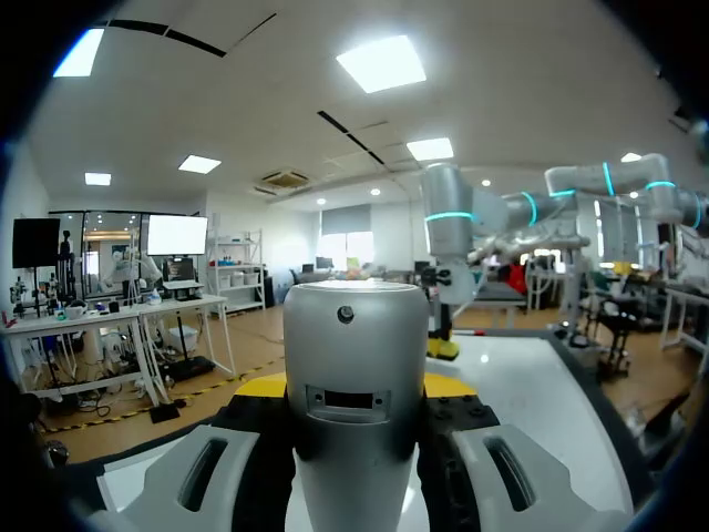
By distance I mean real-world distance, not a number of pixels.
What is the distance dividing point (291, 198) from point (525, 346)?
5221mm

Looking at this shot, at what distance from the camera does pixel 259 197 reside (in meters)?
5.00

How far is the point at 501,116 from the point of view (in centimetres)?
188.3

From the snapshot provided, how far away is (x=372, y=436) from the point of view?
0.07 metres

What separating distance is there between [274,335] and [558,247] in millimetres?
3509

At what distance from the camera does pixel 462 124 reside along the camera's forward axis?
2.23m

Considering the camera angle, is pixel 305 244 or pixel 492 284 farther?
pixel 305 244

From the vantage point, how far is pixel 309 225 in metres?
6.22

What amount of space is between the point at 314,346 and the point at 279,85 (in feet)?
7.90

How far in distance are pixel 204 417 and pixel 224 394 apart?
0.35 metres

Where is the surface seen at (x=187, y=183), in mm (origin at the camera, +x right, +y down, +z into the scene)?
(-3273, -1725, 3333)

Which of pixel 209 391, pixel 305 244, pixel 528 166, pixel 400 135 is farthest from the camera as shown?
pixel 305 244

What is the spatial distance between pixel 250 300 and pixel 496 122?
550.8cm

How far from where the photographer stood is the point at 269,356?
239.4cm

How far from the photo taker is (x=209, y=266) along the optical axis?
3.96 meters

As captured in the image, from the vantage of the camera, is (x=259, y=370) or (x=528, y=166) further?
(x=528, y=166)

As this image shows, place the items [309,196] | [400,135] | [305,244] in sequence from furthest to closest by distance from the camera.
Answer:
1. [305,244]
2. [309,196]
3. [400,135]

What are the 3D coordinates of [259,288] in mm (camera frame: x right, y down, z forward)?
(-2236, 326, 4909)

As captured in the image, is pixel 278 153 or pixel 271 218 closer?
pixel 278 153

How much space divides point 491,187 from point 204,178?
18.410 ft

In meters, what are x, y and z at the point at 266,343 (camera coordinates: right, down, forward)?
(-1.216, 0.896, 2.795)

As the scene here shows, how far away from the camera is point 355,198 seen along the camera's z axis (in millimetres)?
5297

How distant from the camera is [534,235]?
1.26m
